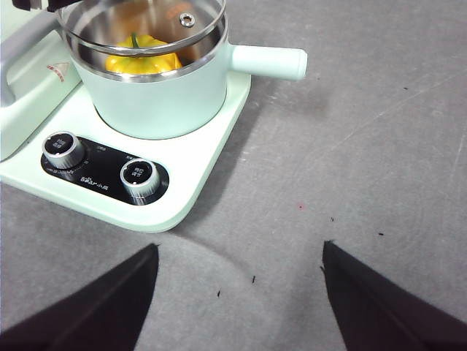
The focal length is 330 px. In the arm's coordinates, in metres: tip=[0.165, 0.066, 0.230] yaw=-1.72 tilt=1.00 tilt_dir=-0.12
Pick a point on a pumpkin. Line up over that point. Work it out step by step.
Pumpkin: pixel (144, 61)
Where the gripper would land: (246, 349)
Offset right in the picture ≈ -0.102 m
Offset up in the picture ≈ 0.240 m
Picture right, in the arm's axes = (cos(yaw), sin(yaw)) = (cos(-1.72), sin(-1.72)) = (-0.149, -0.989)
Picture up, in the arm's axes = (-sin(yaw), cos(yaw)) = (0.989, -0.149)
Move = offset right · picture right + offset up · picture up = -0.102 · (-0.149, -0.989) + 0.240 · (0.989, -0.149) = (0.253, 0.065) m
Target = tip + move = (0.165, 0.066) + (0.253, 0.065) = (0.418, 0.131) m
Distance to move = √(0.253² + 0.065²) = 0.261 m
Lined up before the move (within 0.02 m)? 0.261 ≥ 0.02, so no
